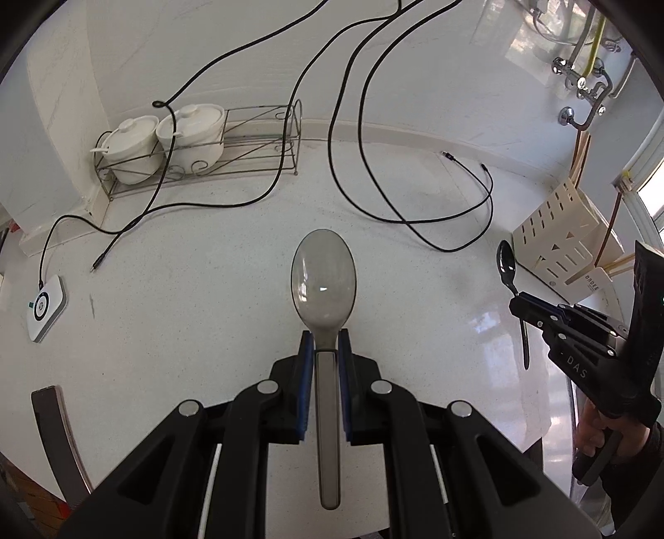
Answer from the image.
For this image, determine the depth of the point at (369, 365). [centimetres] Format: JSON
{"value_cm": 9.4}
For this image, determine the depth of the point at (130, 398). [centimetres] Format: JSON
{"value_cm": 18.2}
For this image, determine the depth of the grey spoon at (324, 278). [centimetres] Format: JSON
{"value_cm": 13.5}
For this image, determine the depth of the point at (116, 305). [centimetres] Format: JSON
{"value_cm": 22.0}
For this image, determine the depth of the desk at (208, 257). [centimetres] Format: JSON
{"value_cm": 26.9}
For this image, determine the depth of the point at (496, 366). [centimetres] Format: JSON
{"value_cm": 26.4}
